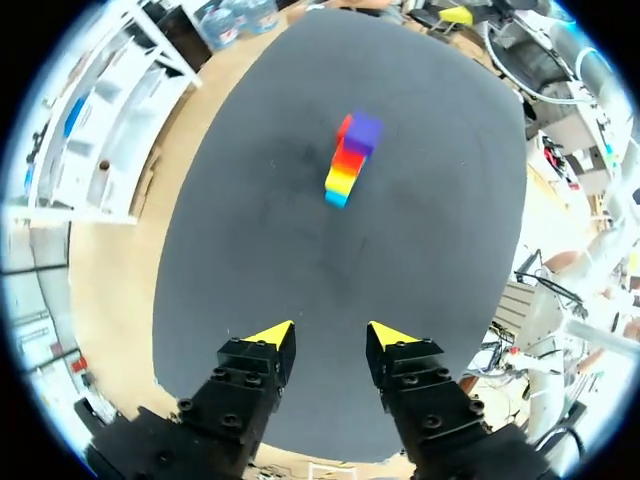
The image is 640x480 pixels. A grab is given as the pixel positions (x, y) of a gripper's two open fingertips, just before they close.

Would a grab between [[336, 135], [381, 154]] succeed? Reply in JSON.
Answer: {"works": true}

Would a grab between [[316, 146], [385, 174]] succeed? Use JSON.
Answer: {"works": true}

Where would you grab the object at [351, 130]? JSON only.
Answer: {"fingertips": [[328, 147], [375, 168]]}

